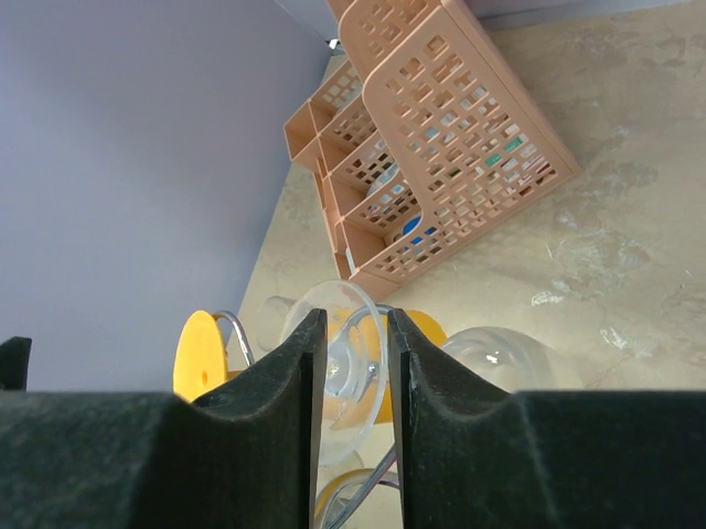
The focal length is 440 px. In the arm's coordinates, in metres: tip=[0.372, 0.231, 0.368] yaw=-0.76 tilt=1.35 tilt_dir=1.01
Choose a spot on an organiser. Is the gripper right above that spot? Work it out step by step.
Organiser: pixel (425, 142)
Going straight down, the gripper lands at: (611, 393)
Error right in the image ≈ -0.059 m
Error up in the image ≈ 0.195 m
Image right, in the arm's axes = (cos(yaw), sin(yaw)) = (cos(-0.76), sin(-0.76)) = (0.725, -0.689)
Image up, in the arm's axes = (-sin(yaw), cos(yaw)) = (0.689, 0.725)
Move = error right × image right + error up × image up = -0.059 × (0.725, -0.689) + 0.195 × (0.689, 0.725) = (0.092, 0.182) m
New position = tip + move = (0.372, 0.231) + (0.092, 0.182) = (0.464, 0.413) m
Length of the move = √(0.092² + 0.182²) = 0.204 m
Lined up (within 0.02 m)? 0.204 ≥ 0.02, so no
